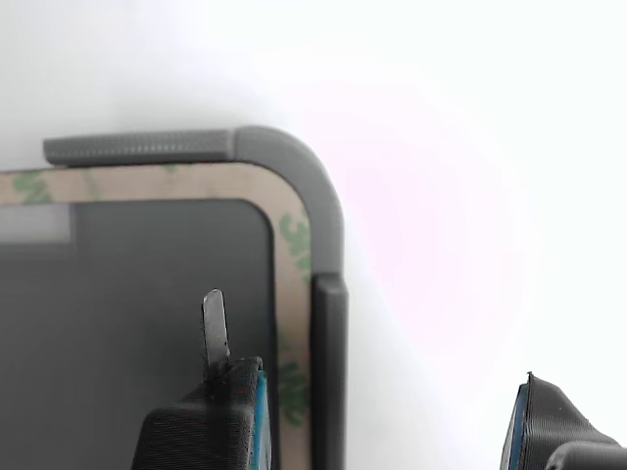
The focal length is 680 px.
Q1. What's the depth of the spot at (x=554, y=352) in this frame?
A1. 269 mm

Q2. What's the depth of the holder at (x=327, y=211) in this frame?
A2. 207 mm

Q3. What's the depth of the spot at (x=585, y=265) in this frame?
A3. 261 mm

